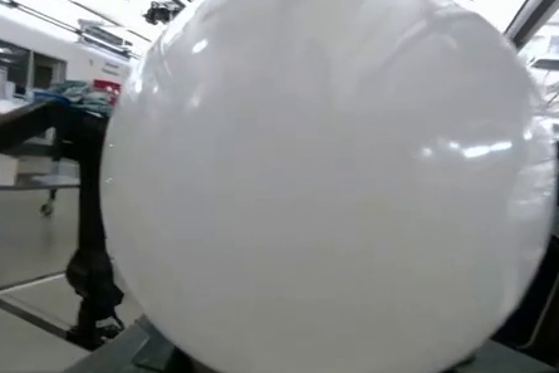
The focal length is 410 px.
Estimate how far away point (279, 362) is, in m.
0.06
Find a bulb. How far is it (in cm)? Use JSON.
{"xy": [328, 186], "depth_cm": 5.5}
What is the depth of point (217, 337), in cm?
6.1
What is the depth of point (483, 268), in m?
0.06
